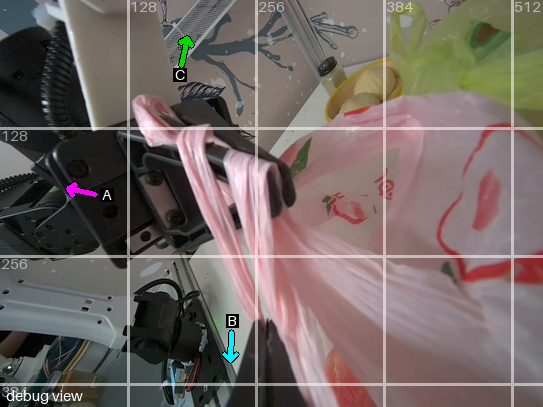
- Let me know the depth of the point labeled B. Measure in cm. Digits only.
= 39.0
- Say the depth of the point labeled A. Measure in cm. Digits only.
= 9.9
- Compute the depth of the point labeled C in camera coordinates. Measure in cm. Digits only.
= 53.2
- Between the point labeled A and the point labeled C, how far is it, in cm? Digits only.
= 57.4
